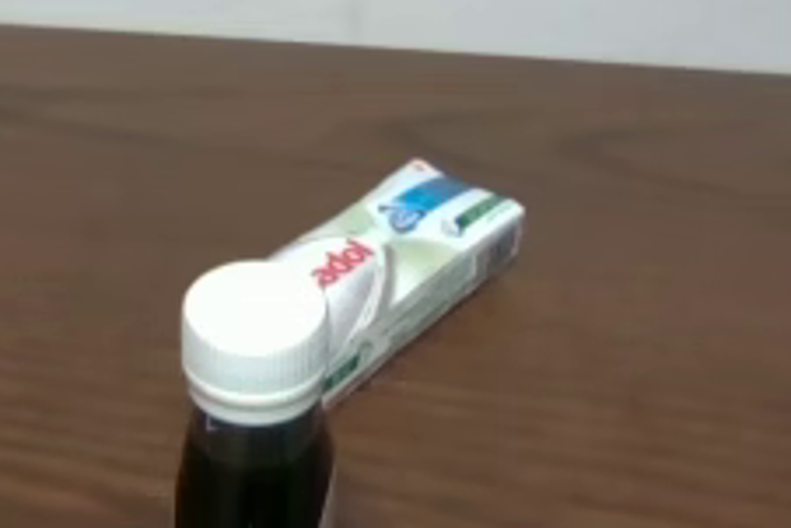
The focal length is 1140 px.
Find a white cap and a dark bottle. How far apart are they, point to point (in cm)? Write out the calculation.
White cap: pixel (260, 340), depth ≈ 22.6 cm
Dark bottle: pixel (260, 445), depth ≈ 23.4 cm
Offset in the image plane ≈ 2.2 cm
Depth offset = 23.4 - 22.6 = 0.8 cm
Distance = sqrt(offset in the image plane^2 + depth offset^2) = sqrt(2.2^2 + 0.8^2) = 2.3 cm
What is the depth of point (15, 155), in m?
0.51
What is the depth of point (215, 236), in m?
0.46
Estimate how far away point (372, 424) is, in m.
0.36
